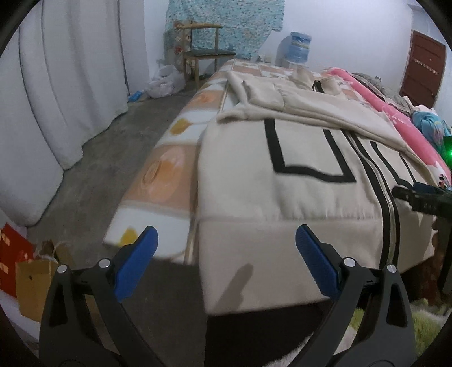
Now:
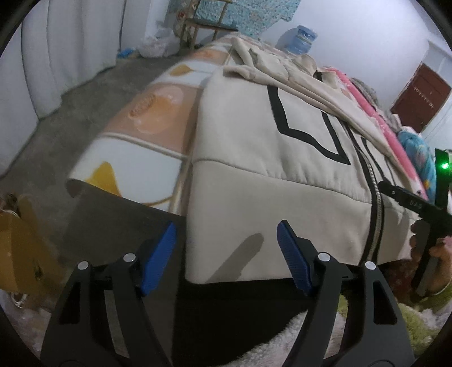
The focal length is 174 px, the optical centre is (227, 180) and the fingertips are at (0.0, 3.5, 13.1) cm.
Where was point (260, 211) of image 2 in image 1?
[260, 253]
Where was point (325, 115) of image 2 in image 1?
[327, 132]
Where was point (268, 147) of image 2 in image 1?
[265, 191]
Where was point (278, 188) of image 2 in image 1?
[276, 230]
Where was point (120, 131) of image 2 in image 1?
[138, 199]
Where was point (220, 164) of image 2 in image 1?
[219, 222]
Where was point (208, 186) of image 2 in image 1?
[212, 241]
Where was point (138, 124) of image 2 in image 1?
[150, 192]
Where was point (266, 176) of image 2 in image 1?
[264, 222]
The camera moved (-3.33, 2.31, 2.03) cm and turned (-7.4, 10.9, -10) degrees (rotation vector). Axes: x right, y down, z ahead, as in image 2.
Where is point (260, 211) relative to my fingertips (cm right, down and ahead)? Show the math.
In image 1: (260, 253)
Lens distortion: small
Without the rotation = (260, 253) rotated by (7.4, -10.9, 10) degrees = (215, 229)
Disparity in x = 215 - 260 = -45 px
Pixels from centre = 215 - 227 = -12 px
Depth = (focal length × move right - pixels from centre × move ahead) / disparity = (174 × (-3.33) - (-12) × 2.03) / (-45) = (-579.42 - (-24.36)) / (-45) = -555.06 / (-45) = 12.3 cm
Right of the camera = (x - centre x) × depth / focal length = (260 - 227) × 12.3 / 174 = 2.3 cm
Down from the camera = (y - centre y) × depth / focal length = (211 - 180) × 12.3 / 174 = 2.2 cm
Offset = (right, down, depth) - fingertips = (2.3, 2.2, 12.3) - (0.0, 3.5, 13.1) = (2.3, -1.3, -0.8) cm
Is that point where the fingertips would close? maybe
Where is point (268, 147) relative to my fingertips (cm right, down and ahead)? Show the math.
In image 1: (265, 191)
Lens distortion: small
Without the rotation = (265, 191) rotated by (7.4, -10.9, 10) degrees = (231, 172)
Disparity in x = 231 - 268 = -37 px
Pixels from centre = 231 - 227 = 4 px
Depth = (focal length × move right - pixels from centre × move ahead) / disparity = (174 × (-3.33) - 4 × 2.03) / (-37) = (-579.42 - 8.12) / (-37) = -587.54 / (-37) = 15.9 cm
Right of the camera ≈ 3.9 cm
Down from the camera ≈ -3.1 cm
Offset = (right, down, depth) - fingertips = (3.9, -3.1, 15.9) - (0.0, 3.5, 13.1) = (3.9, -6.6, 2.8) cm
Is that point where the fingertips would close? no
